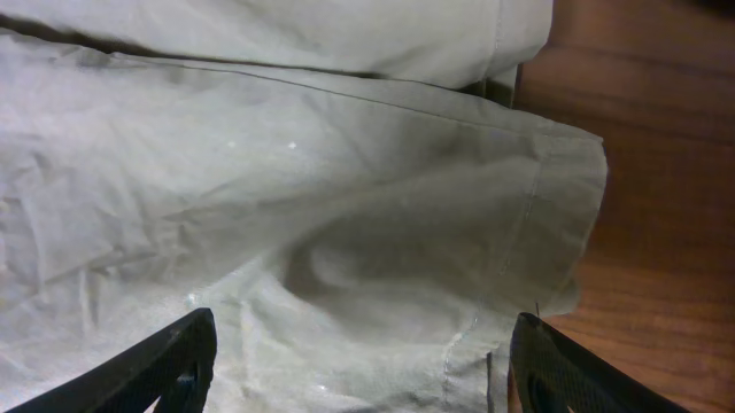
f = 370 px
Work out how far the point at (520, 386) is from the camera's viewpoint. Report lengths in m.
about 0.091m

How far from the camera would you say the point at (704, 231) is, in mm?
about 147mm

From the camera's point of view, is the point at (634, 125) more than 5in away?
yes

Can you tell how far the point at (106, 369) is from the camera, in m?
about 0.062m

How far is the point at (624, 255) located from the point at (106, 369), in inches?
about 7.0in

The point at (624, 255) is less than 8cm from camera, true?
no

